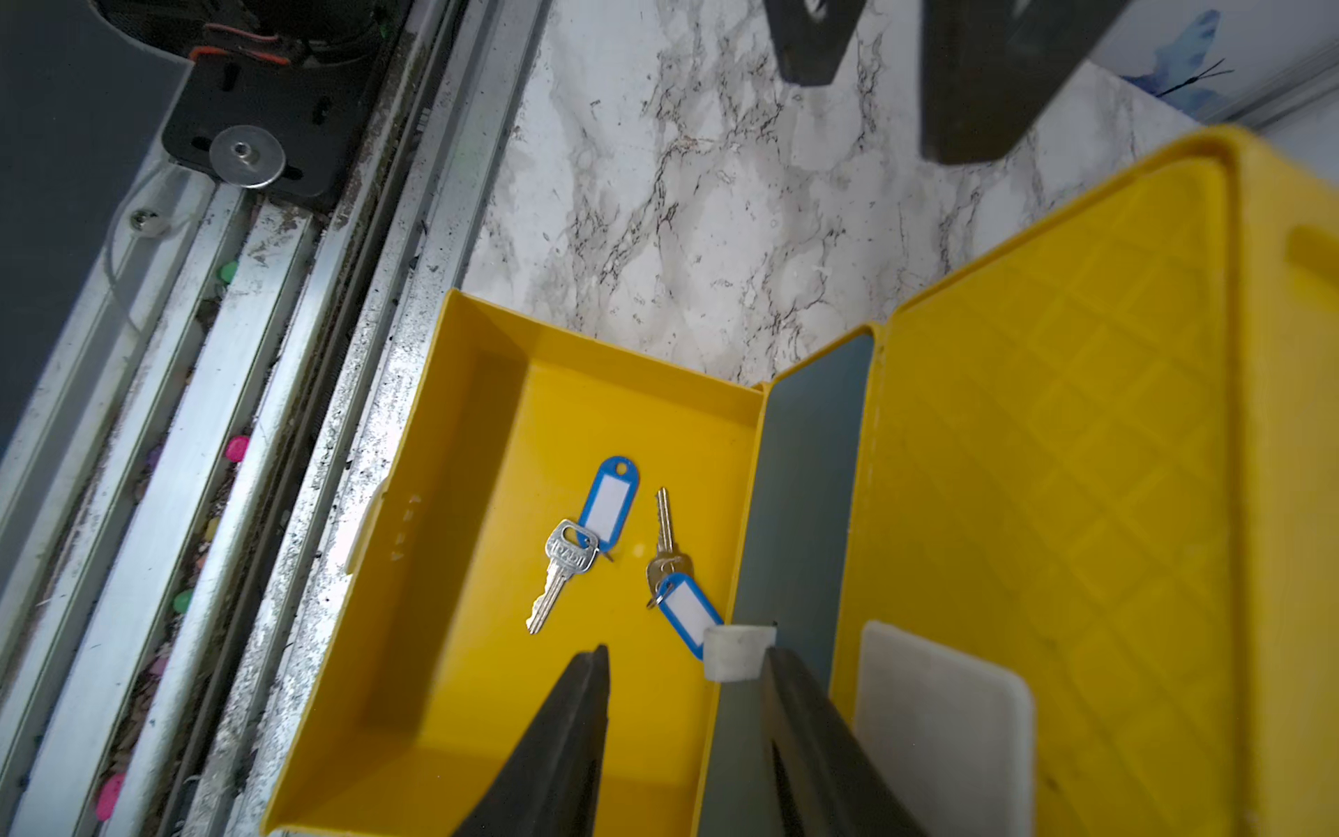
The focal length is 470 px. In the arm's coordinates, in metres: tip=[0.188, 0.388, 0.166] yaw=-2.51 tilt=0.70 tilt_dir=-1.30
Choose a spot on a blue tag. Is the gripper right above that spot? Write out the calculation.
Blue tag: at (611, 495)
Spot straight below the gripper: (589, 577)
Error right in the image ≈ 0.009 m
Error up in the image ≈ 0.039 m
Image right, in the arm's axes = (cos(yaw), sin(yaw)) = (cos(-2.51), sin(-2.51)) = (-0.807, -0.590)
Image up, in the arm's axes = (-sin(yaw), cos(yaw)) = (0.590, -0.807)
Move = error right × image right + error up × image up = 0.009 × (-0.807, -0.590) + 0.039 × (0.590, -0.807) = (0.016, -0.037) m
Goal = tip + move = (0.188, 0.388) + (0.016, -0.037) = (0.204, 0.351) m
Length of the move = √(0.016² + (-0.037)²) = 0.040 m
Lined up (within 0.02 m)? 0.040 ≥ 0.02, so no
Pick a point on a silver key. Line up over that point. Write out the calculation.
Silver key: at (569, 556)
Spot straight below the gripper: (589, 577)
Error right in the image ≈ -0.012 m
Error up in the image ≈ 0.010 m
Image right, in the arm's axes = (cos(yaw), sin(yaw)) = (cos(-2.51), sin(-2.51)) = (-0.807, -0.590)
Image up, in the arm's axes = (-sin(yaw), cos(yaw)) = (0.590, -0.807)
Move = error right × image right + error up × image up = -0.012 × (-0.807, -0.590) + 0.010 × (0.590, -0.807) = (0.016, -0.001) m
Goal = tip + move = (0.188, 0.388) + (0.016, -0.001) = (0.204, 0.387) m
Length of the move = √(0.016² + (-0.001)²) = 0.016 m
Lined up already (within 0.02 m)? 0.016 < 0.02, so yes
